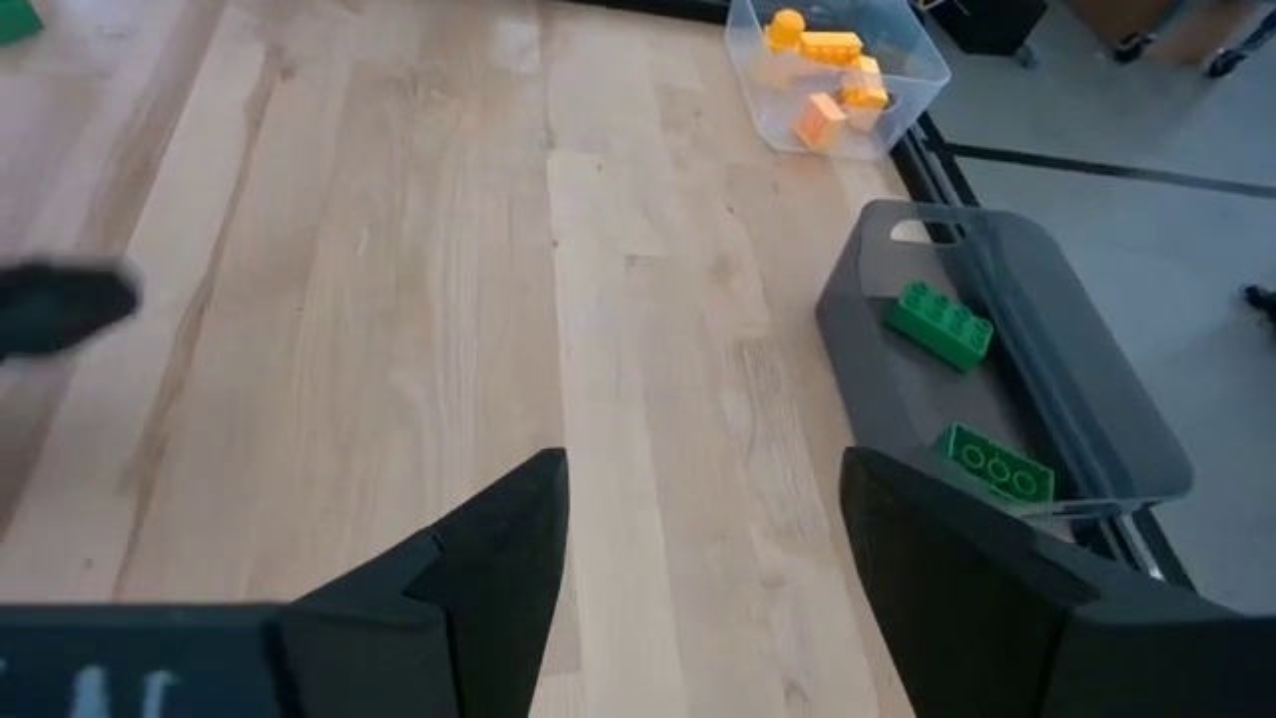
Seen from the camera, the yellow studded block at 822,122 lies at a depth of 0.506 meters.
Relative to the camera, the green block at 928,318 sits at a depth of 0.414 meters.
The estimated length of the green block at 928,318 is 0.063 meters.
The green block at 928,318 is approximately 0.036 meters in width.
